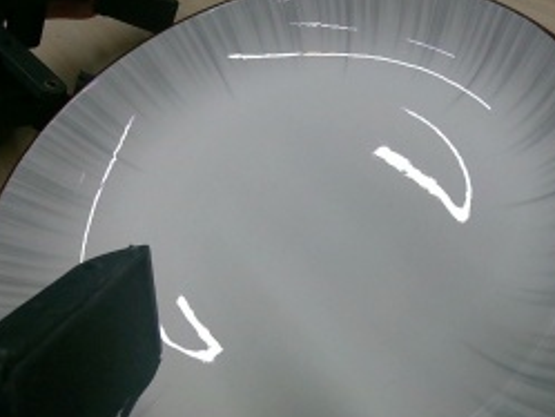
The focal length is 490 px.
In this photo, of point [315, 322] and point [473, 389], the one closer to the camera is point [473, 389].
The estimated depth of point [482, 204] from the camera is 16.0 cm.
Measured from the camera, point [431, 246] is 16.1 cm away.
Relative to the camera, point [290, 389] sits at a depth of 15.0 cm.
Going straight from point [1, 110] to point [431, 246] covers 15.8 cm.
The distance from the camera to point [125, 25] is 31.2 cm.
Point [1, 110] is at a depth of 18.7 cm.
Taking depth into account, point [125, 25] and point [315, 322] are 23.6 cm apart.
